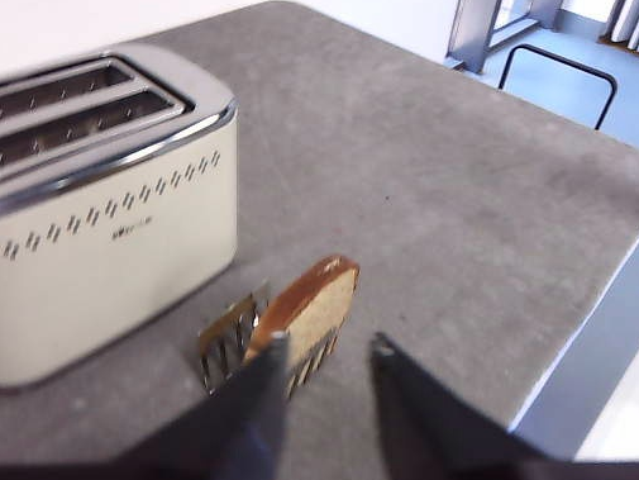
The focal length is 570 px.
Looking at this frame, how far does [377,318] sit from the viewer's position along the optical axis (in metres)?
0.539

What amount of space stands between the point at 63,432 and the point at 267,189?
33.7 cm

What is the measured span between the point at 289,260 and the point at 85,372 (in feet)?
0.701

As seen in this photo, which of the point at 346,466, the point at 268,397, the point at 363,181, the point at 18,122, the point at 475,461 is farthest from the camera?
the point at 363,181

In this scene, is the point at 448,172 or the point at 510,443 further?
the point at 448,172

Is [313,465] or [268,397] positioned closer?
[268,397]

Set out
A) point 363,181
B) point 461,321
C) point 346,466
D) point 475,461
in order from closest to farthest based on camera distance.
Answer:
point 475,461 < point 346,466 < point 461,321 < point 363,181

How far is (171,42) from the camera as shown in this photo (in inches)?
36.71

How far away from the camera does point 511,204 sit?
0.691 meters

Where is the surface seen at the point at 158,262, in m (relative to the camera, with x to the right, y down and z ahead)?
(-0.128, 0.018, 0.462)

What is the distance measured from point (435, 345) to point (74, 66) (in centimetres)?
39.0

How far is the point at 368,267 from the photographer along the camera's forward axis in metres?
0.588

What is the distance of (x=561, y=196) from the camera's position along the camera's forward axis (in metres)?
0.712

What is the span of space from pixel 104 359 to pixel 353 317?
8.59 inches

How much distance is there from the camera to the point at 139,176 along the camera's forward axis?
0.399m

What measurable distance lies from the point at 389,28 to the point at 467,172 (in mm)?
921

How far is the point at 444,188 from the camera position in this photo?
704 mm

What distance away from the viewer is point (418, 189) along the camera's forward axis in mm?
697

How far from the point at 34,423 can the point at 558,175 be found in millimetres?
651

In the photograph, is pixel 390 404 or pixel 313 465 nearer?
pixel 390 404

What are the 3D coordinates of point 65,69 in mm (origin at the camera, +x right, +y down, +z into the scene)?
(-206, -138, 471)

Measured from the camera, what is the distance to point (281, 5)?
1101mm

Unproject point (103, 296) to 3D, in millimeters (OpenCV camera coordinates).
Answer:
(-162, 43, 436)
